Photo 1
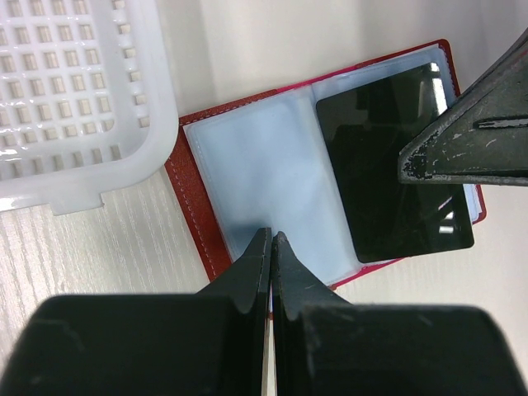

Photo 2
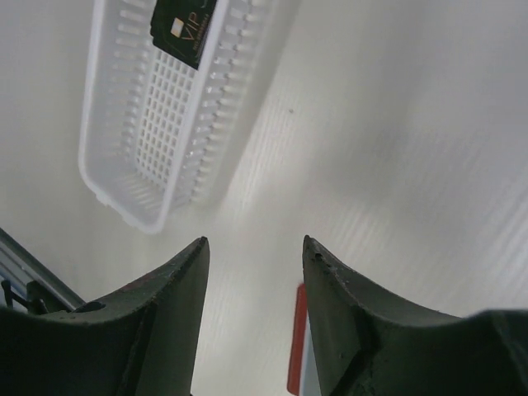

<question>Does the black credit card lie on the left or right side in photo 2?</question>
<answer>left</answer>
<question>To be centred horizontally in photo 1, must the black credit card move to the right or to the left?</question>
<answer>left</answer>
